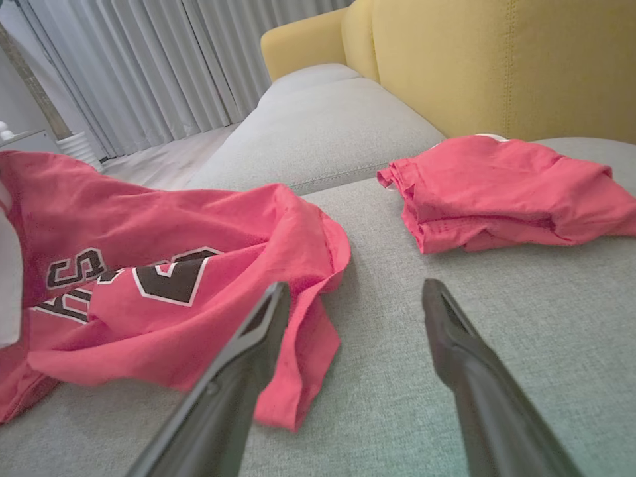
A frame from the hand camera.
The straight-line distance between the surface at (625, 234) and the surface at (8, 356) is 41.2 cm.
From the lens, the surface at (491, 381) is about 6.5 cm away.
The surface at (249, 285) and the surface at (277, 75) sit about 277.9 cm from each other.
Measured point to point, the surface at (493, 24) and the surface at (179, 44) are 348.1 cm apart.
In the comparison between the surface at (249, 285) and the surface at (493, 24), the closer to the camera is the surface at (249, 285).
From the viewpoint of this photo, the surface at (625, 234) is 19.0 cm away.
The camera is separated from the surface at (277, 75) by 264.4 cm.
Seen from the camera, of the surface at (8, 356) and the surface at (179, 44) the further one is the surface at (179, 44).
